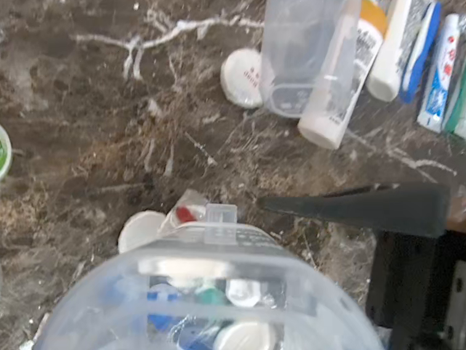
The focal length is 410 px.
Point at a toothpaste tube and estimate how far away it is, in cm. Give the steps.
Pixel: (433, 108)
Endpoints: (429, 129), (454, 13)
Size in pixels = √((454 − 429)² + (129 − 13)²) = 119 px
True size ≈ 10.8 cm
Depth = focal length × true size ÷ size in pixels = 410 × 10.8 ÷ 119 = 37.2 cm
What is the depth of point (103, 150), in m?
0.307
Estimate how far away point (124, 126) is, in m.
0.313
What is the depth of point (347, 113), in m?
0.342
